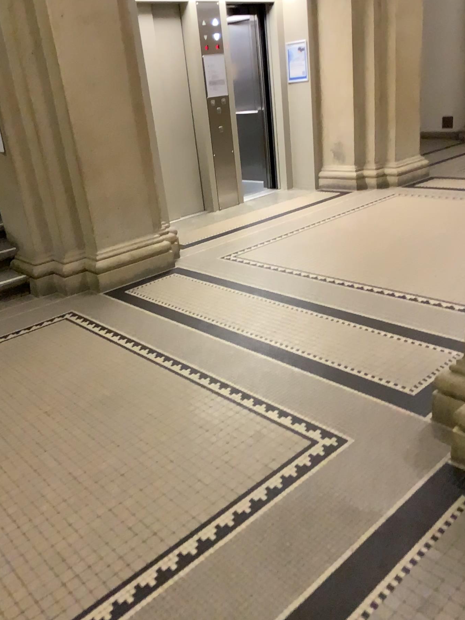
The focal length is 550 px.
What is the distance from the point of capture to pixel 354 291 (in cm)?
362

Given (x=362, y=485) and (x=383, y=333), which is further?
(x=383, y=333)

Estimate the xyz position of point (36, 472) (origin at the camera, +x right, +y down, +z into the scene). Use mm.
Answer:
(-783, 651, 2193)

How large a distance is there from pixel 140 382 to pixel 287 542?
131 centimetres

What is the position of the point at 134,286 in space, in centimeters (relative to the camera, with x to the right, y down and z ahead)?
(-75, -18, 418)

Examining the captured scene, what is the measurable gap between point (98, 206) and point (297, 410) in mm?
2559

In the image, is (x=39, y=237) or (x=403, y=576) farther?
(x=39, y=237)

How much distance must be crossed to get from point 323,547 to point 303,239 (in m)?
3.45

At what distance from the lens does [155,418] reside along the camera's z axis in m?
2.48

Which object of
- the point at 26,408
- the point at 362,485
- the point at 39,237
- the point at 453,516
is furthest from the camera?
the point at 39,237

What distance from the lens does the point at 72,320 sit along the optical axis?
370cm

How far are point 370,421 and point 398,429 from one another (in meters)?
0.12

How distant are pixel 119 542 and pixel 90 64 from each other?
332 centimetres

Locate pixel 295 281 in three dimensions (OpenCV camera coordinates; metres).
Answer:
(0.45, -0.20, 3.92)

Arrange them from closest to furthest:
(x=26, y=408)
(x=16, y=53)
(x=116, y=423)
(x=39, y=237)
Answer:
(x=116, y=423), (x=26, y=408), (x=16, y=53), (x=39, y=237)

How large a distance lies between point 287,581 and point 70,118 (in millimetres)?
3381

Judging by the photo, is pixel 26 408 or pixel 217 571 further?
pixel 26 408

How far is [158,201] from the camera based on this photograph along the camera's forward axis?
14.9ft

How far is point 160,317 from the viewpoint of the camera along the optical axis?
3.57m

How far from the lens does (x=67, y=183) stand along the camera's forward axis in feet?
13.5

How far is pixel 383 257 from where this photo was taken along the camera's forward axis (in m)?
4.19

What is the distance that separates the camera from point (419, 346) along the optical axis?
2.81m

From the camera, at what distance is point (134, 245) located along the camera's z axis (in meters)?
4.42
